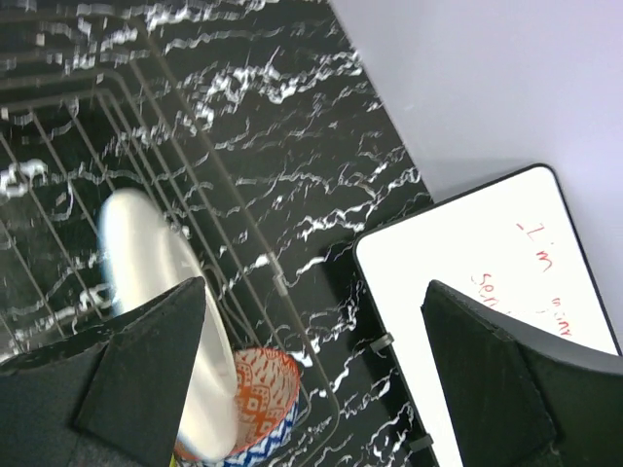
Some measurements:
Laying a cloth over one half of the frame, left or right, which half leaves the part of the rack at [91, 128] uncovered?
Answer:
right
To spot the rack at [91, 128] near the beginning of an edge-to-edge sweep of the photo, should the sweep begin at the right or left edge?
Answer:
left
